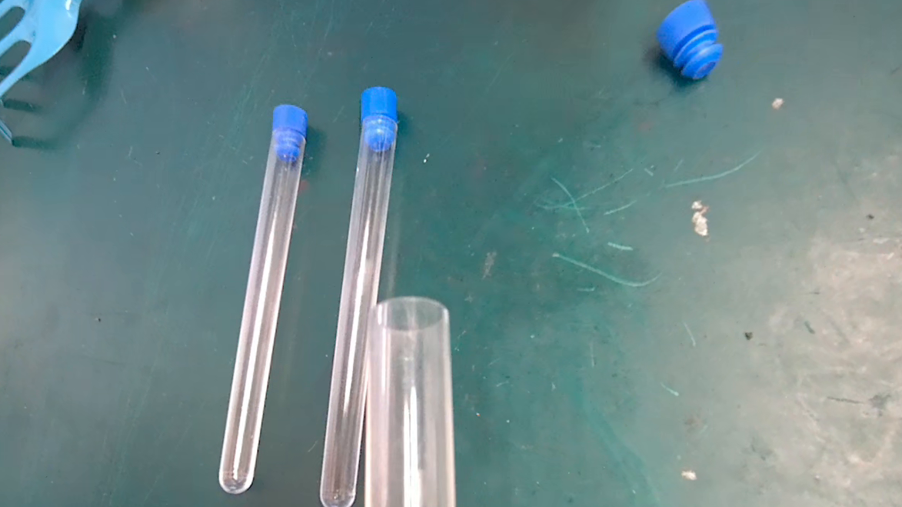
What's the distance to the test tube at (288, 120) from the camera position?
A) 360 mm
B) 572 mm
C) 143 mm
D) 227 mm
D
Measure the blue stopper at (688, 30) for me, longest side. I need it in millimeters.
23 mm
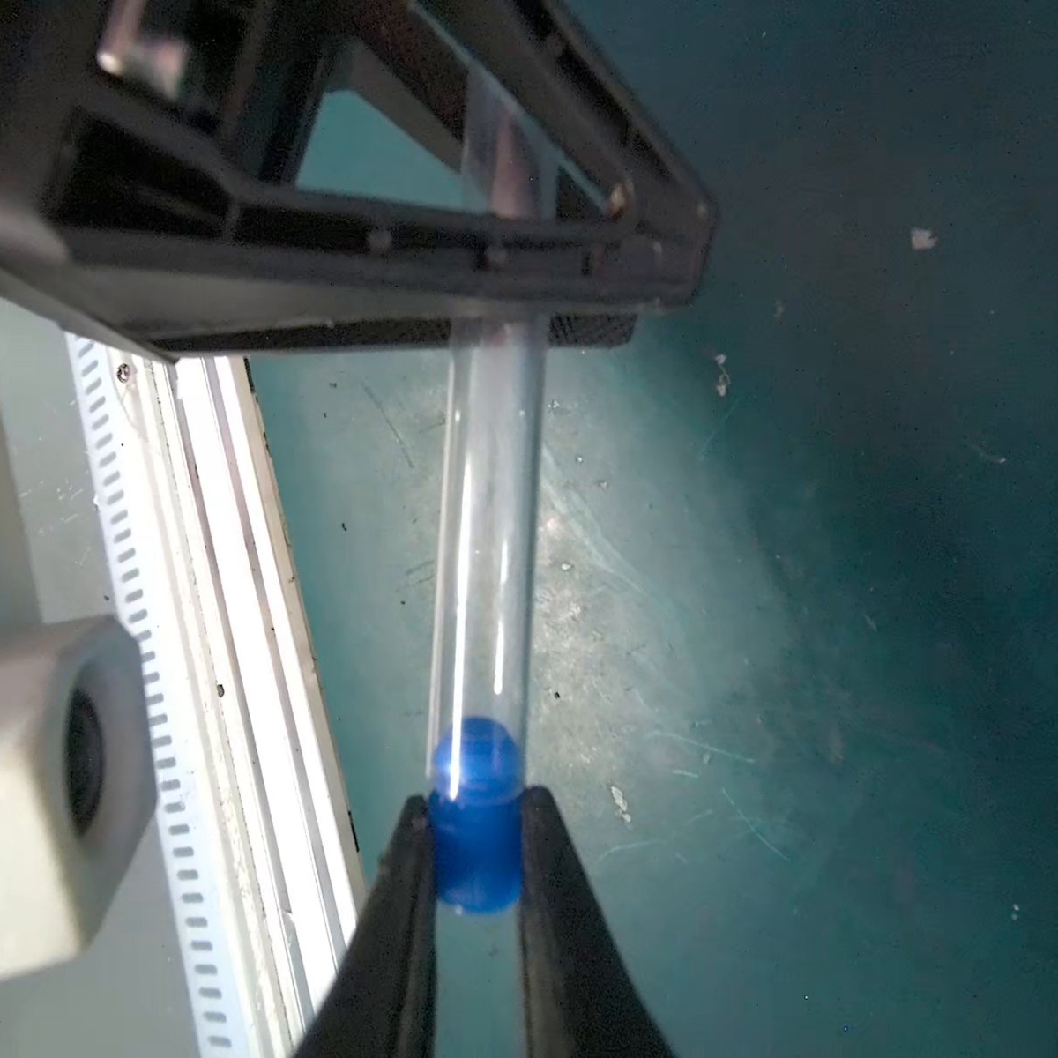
What's the distance to the blue stopper from the camera position?
A) 51 mm
B) 85 mm
C) 18 mm
D) 31 mm
B
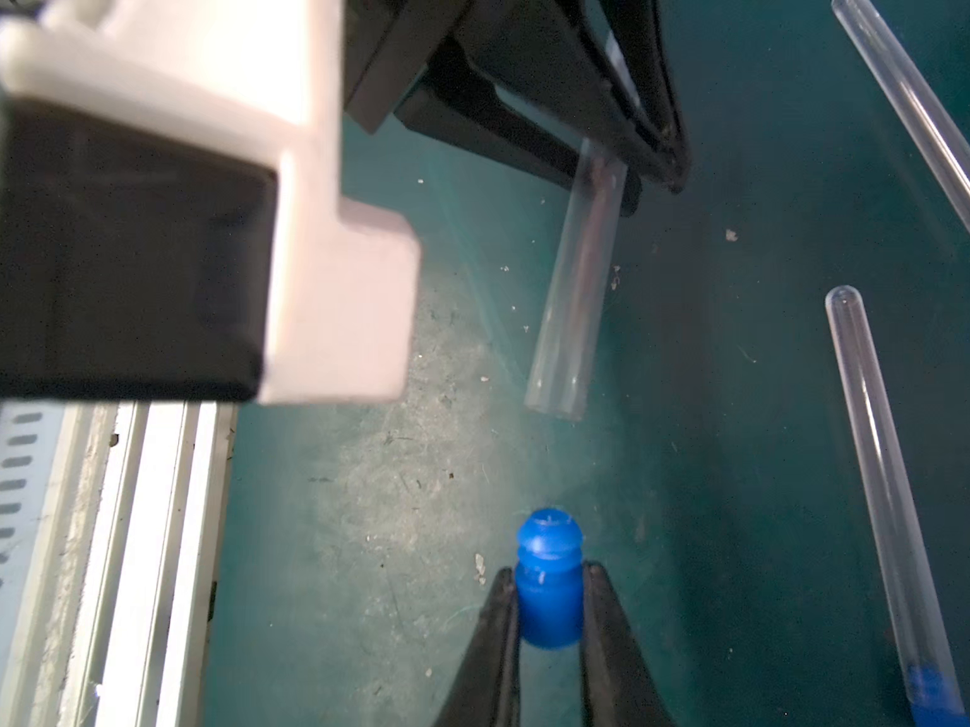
What's the distance to the blue stopper at (546, 572) from the camera position?
A) 87 mm
B) 178 mm
A
